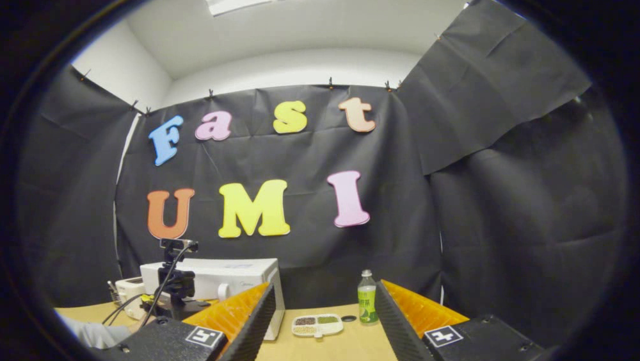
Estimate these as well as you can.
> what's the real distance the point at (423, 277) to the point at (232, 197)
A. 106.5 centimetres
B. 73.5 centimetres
A.
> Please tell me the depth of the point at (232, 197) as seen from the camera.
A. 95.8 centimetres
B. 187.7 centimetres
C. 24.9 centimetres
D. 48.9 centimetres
A.
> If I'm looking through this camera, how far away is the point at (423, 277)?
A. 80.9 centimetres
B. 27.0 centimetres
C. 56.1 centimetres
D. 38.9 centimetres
A.
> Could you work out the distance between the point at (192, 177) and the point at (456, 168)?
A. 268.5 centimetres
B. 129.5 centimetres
B.
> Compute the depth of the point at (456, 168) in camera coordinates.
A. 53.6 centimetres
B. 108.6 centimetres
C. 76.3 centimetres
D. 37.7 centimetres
C.
